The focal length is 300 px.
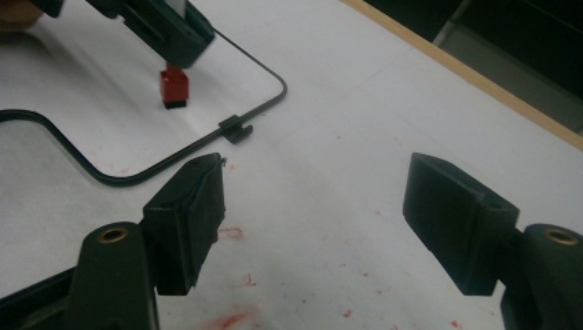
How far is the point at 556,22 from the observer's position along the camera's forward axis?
1168mm

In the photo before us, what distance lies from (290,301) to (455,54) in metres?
1.642

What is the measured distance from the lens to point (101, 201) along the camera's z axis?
0.156 metres

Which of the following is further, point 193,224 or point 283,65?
point 283,65

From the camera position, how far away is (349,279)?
168 mm

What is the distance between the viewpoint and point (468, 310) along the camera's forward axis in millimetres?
176

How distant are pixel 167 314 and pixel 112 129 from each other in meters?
0.114

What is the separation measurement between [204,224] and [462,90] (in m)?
0.367

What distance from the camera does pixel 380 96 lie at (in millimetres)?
292

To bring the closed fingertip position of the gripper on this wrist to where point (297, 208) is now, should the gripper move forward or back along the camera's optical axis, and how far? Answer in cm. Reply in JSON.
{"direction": "forward", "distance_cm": 7.5}

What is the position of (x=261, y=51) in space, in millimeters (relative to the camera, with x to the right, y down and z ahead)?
(-28, -108, 284)

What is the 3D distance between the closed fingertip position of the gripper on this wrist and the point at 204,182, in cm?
4.6

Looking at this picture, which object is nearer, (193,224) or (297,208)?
(193,224)

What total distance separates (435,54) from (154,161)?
0.389 meters

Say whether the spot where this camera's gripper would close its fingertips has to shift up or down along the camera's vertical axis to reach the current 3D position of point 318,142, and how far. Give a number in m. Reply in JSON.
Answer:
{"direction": "up", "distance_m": 0.024}

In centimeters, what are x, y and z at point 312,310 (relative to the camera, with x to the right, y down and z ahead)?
(1.1, 7.4, 15.3)

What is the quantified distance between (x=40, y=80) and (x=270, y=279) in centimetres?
19.1

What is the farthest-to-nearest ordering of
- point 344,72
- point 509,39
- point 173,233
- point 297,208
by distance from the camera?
1. point 509,39
2. point 344,72
3. point 297,208
4. point 173,233

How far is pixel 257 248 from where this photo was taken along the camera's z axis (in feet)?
0.541

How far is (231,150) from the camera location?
0.660 feet

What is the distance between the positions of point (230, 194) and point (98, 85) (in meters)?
0.118

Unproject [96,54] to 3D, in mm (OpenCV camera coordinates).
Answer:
(-142, -81, 217)

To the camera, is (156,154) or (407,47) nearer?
(156,154)

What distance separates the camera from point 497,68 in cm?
137.0

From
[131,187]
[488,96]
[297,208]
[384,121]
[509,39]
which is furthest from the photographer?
[509,39]

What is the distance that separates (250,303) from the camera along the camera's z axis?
0.482 ft

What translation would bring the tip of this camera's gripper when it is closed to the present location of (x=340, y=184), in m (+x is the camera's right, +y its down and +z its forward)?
(0.026, 0.008, 0.097)
